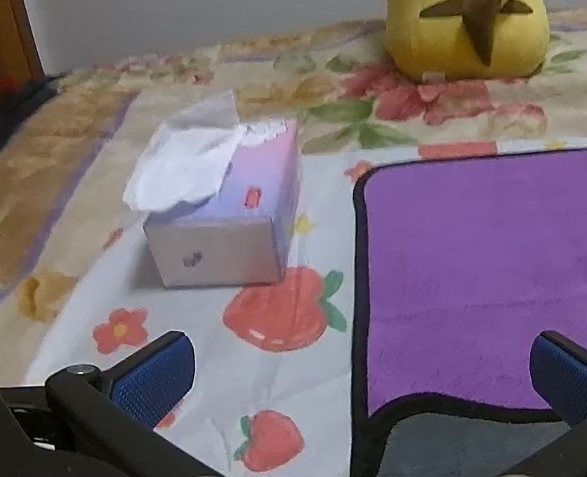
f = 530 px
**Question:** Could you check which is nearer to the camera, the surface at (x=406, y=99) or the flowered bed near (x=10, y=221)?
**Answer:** The flowered bed near (x=10, y=221)

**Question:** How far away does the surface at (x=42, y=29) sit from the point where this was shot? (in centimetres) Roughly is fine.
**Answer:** 168 centimetres

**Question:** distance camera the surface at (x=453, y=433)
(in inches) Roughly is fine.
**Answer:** 9 inches

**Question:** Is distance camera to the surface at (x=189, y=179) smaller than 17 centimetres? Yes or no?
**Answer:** No

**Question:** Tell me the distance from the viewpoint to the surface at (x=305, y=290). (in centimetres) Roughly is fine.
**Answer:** 35 centimetres

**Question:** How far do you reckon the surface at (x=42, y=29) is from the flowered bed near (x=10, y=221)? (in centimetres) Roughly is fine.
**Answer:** 154 centimetres

